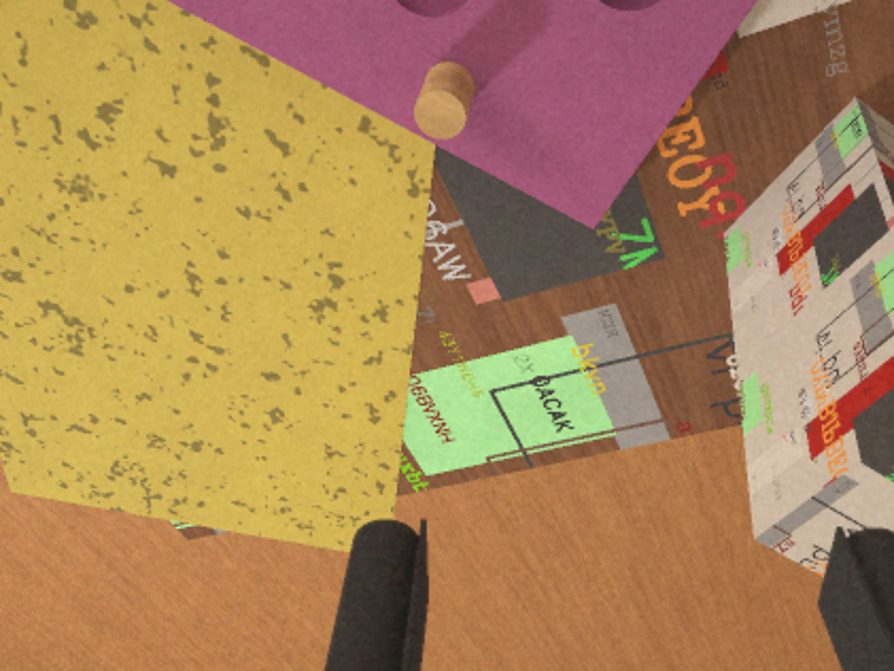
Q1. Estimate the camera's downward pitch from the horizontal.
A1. 50 degrees

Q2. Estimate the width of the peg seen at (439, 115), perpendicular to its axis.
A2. 1.9 cm

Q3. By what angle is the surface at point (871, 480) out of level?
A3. 0 degrees

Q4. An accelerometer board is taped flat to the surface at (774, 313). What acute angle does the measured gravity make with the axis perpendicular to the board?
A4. 90 degrees

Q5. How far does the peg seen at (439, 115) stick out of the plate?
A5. 2.4 cm

